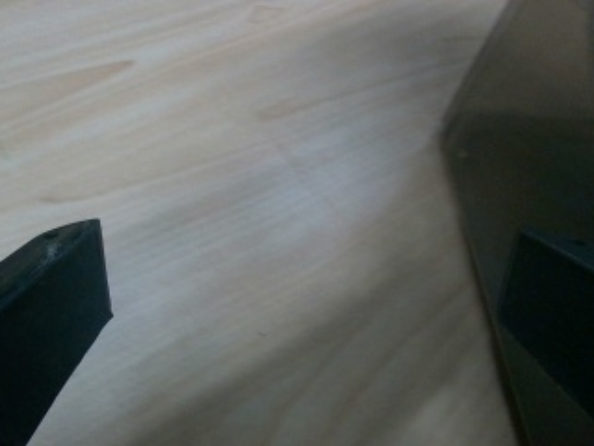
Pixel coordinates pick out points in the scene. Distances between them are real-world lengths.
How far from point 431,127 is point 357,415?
12.8 cm

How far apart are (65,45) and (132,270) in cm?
11.4

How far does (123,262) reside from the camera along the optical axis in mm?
134

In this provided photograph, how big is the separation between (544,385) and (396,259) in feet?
0.19

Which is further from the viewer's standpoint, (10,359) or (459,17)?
(459,17)

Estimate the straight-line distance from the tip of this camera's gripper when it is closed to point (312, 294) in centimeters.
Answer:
3.3

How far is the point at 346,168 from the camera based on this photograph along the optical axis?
170mm

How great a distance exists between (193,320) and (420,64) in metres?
0.17

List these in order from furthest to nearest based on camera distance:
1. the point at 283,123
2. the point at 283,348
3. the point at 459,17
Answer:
1. the point at 459,17
2. the point at 283,123
3. the point at 283,348

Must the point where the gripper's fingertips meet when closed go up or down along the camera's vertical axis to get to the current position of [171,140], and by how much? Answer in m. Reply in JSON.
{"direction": "up", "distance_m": 0.041}

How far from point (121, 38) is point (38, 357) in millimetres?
164

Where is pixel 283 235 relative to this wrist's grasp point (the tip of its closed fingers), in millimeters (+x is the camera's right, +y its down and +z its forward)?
(-6, -3, 36)

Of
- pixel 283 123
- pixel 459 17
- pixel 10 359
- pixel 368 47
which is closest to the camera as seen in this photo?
pixel 10 359

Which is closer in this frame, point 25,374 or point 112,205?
point 25,374

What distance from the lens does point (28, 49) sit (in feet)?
0.55

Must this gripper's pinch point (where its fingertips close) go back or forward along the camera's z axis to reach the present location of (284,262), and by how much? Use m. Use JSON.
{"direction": "forward", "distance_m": 0.031}

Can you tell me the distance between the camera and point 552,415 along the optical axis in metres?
0.11

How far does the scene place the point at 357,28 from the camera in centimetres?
21.3

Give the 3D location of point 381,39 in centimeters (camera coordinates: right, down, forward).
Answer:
(4.3, -9.4, 21.2)

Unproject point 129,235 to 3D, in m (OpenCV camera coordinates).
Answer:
(-0.060, 0.004, 0.139)

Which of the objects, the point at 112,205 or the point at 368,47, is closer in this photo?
the point at 112,205

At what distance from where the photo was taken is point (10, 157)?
0.14 meters

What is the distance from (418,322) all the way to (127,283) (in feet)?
0.33

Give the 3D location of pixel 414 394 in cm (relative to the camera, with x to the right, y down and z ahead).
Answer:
(3.8, 5.6, 13.3)

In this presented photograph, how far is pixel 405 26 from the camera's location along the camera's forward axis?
22.0 cm

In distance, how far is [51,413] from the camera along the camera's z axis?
111 millimetres

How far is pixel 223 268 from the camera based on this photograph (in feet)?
0.46
